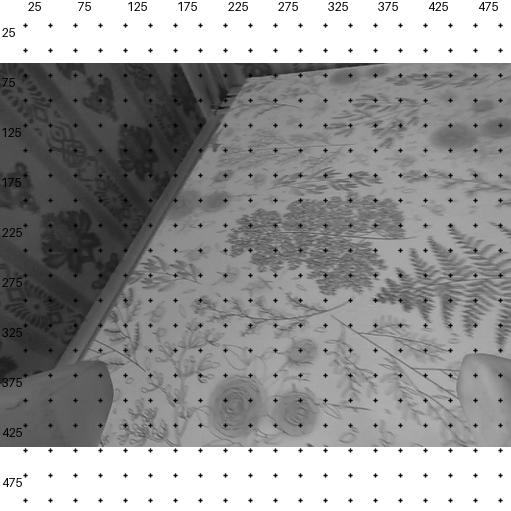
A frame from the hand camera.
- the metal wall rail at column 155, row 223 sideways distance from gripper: left by 13.4 cm
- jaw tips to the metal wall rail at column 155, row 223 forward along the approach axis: 28.0 cm
